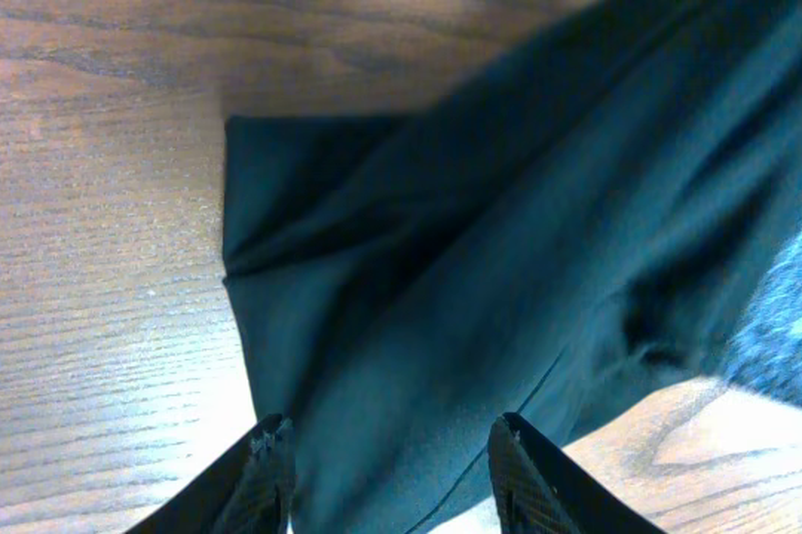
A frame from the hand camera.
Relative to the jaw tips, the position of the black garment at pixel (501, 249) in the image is higher.
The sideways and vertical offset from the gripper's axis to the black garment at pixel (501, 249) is 51 millimeters to the right and 21 millimeters down.
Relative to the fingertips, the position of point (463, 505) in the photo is lower.
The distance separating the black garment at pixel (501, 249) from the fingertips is 149 millimeters.
